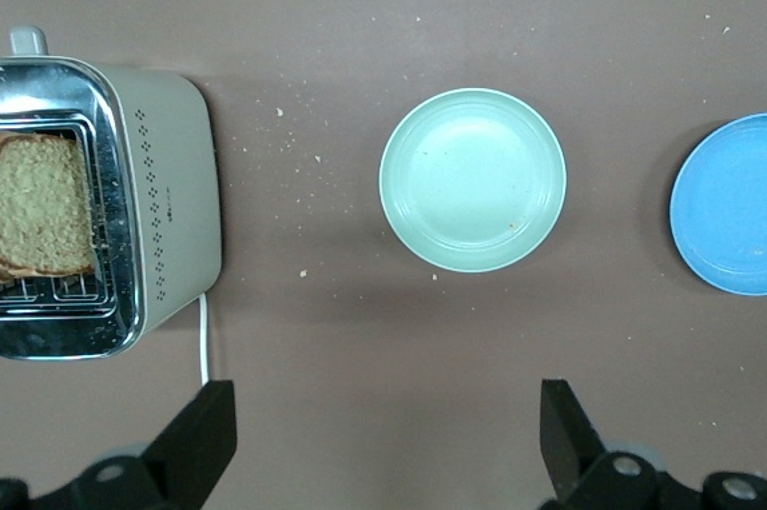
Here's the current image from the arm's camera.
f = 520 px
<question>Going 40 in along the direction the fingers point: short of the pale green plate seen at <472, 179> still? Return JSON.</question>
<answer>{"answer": false}</answer>
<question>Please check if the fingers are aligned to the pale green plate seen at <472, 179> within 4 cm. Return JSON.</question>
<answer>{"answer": false}</answer>
